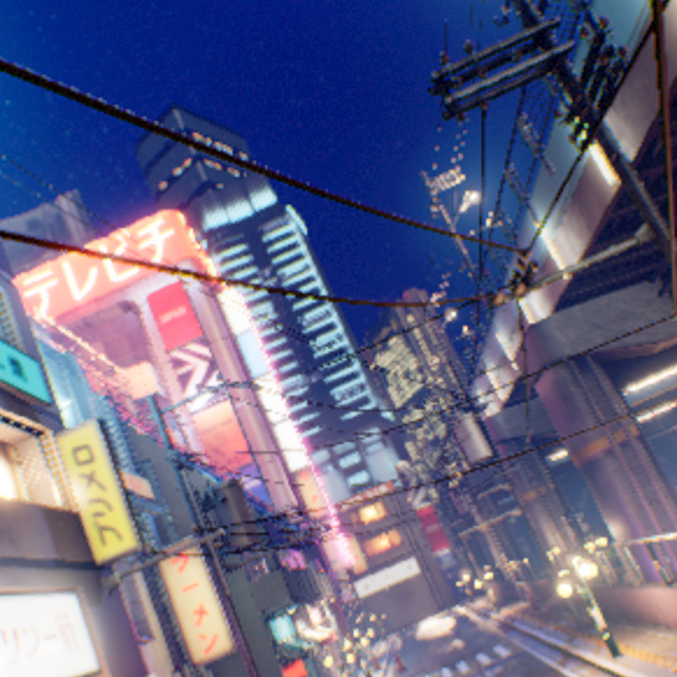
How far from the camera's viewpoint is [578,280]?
2355 centimetres

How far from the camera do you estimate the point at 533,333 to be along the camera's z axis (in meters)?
24.3

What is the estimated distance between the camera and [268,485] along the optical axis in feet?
151

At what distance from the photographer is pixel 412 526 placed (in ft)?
226

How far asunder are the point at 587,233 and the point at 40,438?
13.8 meters

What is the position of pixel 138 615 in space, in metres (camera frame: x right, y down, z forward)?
(-4.75, 6.62, 16.83)

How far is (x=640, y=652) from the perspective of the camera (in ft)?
53.2

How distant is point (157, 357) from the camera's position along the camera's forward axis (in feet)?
157

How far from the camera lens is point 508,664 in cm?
2325

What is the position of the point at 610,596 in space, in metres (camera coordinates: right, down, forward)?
(8.00, 7.73, 21.55)

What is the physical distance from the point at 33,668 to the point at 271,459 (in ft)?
124

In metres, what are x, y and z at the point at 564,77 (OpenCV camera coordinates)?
(2.96, -3.36, 10.40)

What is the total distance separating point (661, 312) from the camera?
78.4 ft

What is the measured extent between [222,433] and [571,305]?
27.0 meters

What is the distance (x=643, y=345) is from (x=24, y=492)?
742 inches

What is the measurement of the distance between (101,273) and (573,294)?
1458 inches

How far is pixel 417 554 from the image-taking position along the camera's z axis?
68030mm

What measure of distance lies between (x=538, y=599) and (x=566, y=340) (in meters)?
17.5
